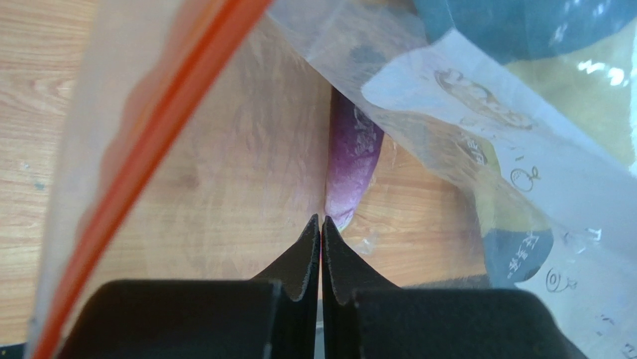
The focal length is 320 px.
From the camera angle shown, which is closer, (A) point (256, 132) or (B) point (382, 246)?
(A) point (256, 132)

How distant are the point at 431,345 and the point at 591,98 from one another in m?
0.338

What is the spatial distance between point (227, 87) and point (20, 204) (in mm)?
150

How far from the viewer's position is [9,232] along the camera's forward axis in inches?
7.75

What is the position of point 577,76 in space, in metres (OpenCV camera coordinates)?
(0.208, -0.087, 0.261)

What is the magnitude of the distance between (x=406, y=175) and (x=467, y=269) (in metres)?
0.193

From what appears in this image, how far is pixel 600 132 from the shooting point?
0.292m

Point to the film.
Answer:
[464,97]

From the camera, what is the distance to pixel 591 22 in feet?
0.764

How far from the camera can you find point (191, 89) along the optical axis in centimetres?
23.3

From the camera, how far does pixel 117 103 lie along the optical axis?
212 millimetres

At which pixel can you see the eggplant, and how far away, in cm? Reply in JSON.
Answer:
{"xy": [353, 161], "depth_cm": 26.2}

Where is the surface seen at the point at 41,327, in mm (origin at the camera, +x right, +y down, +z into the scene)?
(-189, 97, 215)

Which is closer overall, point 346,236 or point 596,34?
point 596,34

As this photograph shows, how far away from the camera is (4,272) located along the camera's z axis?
7.87 inches

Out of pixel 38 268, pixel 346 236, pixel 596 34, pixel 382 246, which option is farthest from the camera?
pixel 382 246

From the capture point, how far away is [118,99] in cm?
21.2

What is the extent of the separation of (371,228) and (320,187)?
0.083 metres

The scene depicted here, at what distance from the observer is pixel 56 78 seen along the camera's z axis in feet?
0.638
